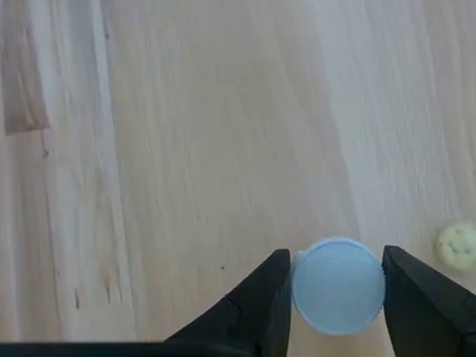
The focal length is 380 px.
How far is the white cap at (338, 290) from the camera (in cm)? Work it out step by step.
Real span ≈ 2.7 cm
Edge pixels: (338, 238), (338, 334)
Span in pixels = 334 - 238 = 96 px
Depth = focal length · real span / span in pixels = 380 · 2.7 / 96 = 10.7 cm
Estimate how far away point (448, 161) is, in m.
0.179
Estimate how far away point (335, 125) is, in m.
0.182
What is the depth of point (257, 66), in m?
0.186
